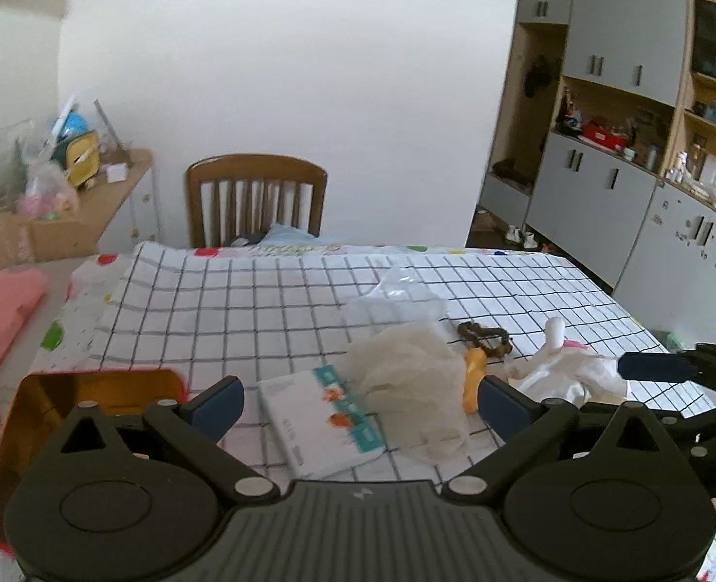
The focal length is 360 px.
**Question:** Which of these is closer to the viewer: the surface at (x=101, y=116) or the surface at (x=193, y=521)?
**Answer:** It looks like the surface at (x=193, y=521) is nearer.

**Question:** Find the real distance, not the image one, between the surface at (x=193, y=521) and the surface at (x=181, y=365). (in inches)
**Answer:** I'd say 14.9 inches.

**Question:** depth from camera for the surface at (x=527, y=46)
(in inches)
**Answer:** 96.4 inches.

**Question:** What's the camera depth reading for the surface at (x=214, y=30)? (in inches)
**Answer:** Close to 33.6 inches.

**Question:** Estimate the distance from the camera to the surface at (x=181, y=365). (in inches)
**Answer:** The surface at (x=181, y=365) sits about 14.9 inches away.

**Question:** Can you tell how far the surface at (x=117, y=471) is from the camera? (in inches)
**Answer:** 2.1 inches or so.

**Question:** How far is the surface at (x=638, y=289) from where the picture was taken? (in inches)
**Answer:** It's 70.3 inches away.

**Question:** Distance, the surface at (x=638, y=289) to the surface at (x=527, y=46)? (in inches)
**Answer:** Around 90.0 inches, point to point.

